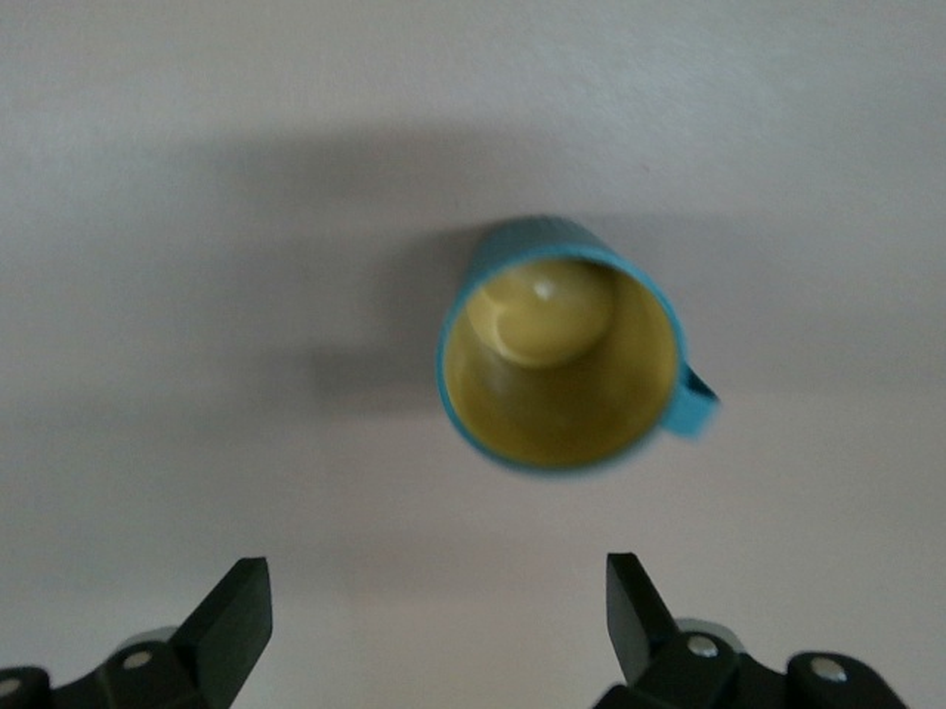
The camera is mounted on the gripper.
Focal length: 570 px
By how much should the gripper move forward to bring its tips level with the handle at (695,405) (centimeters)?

Something like 5.8 centimeters.

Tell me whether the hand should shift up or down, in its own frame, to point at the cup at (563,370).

To aim directly at the cup at (563,370), the end effector must shift, in its own frame, up.

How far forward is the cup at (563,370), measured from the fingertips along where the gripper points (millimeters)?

Something like 112 millimeters.

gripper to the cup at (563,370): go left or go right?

I'm going with right.

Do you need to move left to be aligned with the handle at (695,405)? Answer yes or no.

No.

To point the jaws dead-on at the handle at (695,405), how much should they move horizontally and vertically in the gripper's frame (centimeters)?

You'd move 9.5 centimeters to the right and 3.5 centimeters up.

